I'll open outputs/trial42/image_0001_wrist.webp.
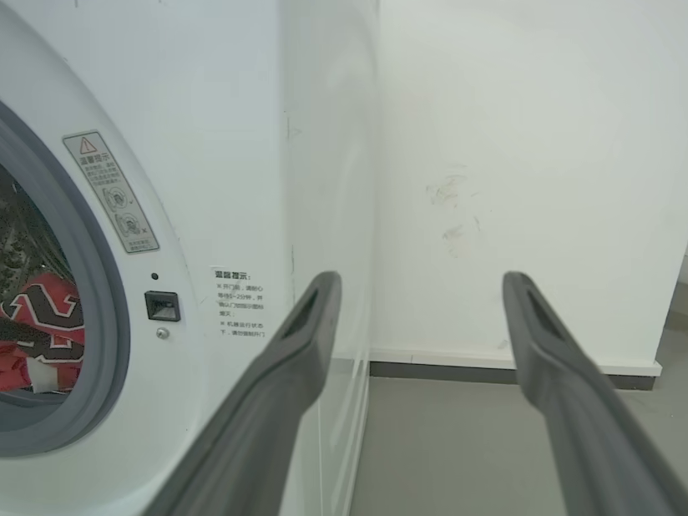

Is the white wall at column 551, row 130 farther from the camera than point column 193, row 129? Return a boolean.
True
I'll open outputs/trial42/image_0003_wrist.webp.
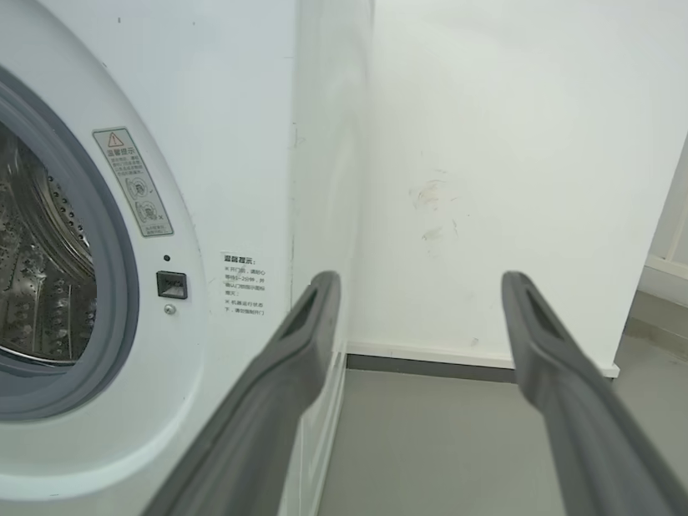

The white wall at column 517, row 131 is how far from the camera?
Roughly 0.832 metres.
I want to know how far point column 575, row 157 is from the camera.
Roughly 0.829 metres.
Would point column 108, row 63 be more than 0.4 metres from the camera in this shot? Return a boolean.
False
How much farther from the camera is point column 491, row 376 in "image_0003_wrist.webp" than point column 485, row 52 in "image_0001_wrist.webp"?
0.276 metres.
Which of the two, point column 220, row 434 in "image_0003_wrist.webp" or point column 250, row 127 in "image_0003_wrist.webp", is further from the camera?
Point column 250, row 127 in "image_0003_wrist.webp".
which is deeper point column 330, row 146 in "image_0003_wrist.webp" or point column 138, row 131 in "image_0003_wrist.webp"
Point column 330, row 146 in "image_0003_wrist.webp".
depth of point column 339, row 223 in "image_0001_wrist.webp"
Roughly 0.421 metres.
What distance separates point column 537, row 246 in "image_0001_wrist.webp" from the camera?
Roughly 0.850 metres.
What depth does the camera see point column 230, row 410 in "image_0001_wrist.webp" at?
Roughly 0.075 metres.
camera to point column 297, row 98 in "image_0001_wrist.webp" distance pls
Roughly 0.256 metres.
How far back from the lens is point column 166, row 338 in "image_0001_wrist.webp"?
Roughly 0.328 metres.
